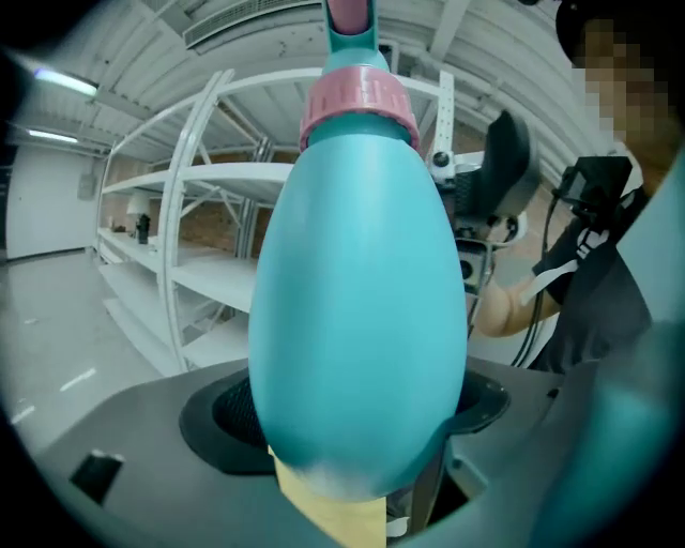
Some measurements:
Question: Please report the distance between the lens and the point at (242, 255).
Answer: ~106.1 centimetres.

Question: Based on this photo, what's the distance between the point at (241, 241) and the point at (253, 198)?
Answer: ~32.3 centimetres.

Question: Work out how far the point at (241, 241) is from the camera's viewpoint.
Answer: ~104.2 centimetres.

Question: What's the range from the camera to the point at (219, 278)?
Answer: ~55.7 centimetres.

